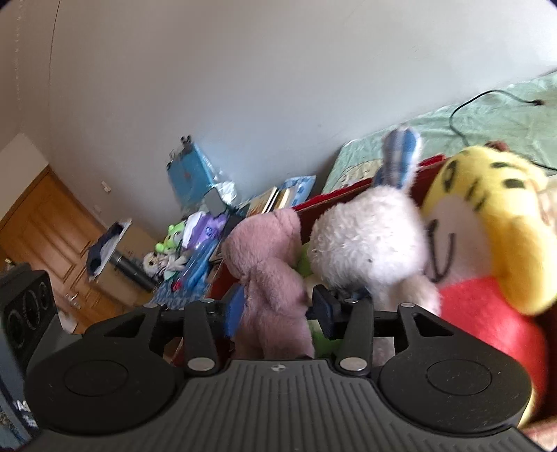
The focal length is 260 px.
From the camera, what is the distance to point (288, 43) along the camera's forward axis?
0.49 meters

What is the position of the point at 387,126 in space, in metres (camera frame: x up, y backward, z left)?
(0.239, -0.550, -0.257)

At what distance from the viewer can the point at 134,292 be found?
978 mm

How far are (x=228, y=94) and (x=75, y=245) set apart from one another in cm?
219.7

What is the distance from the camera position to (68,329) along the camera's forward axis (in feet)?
5.44

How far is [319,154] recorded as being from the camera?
0.70 m

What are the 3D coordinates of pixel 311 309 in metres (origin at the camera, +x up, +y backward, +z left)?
(-0.055, -0.163, -0.020)

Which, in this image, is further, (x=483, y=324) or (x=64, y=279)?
(x=64, y=279)

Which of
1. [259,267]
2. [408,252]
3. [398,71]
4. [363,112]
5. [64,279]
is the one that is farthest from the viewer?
[64,279]

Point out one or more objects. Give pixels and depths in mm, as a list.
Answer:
- pink bear (268, 275): 170 mm
- yellow tiger (487, 223): 92 mm
- white rabbit (366, 240): 126 mm

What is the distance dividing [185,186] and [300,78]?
0.58 m

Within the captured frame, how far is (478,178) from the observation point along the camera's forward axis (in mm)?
100

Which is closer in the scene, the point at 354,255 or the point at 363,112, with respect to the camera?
the point at 354,255

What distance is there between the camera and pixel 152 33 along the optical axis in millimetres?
543

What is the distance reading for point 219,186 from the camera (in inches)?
33.24

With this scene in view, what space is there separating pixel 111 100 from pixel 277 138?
750mm

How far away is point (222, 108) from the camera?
0.69 metres

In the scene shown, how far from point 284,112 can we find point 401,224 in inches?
23.40
